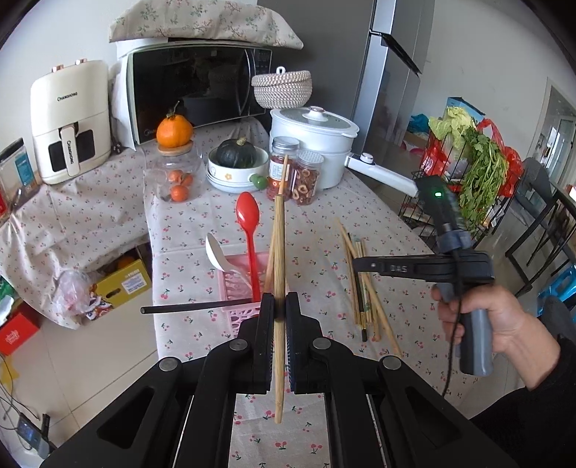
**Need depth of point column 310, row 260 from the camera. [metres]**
0.422 metres or so.

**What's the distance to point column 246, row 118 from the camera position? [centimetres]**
The camera is 75.1 centimetres from point column 246, row 118.

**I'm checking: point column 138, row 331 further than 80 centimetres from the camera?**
No

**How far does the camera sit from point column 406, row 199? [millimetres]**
I'd estimate 730 millimetres.

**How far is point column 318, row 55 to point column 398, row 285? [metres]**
My estimate is 0.810 metres.

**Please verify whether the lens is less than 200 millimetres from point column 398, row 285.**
No

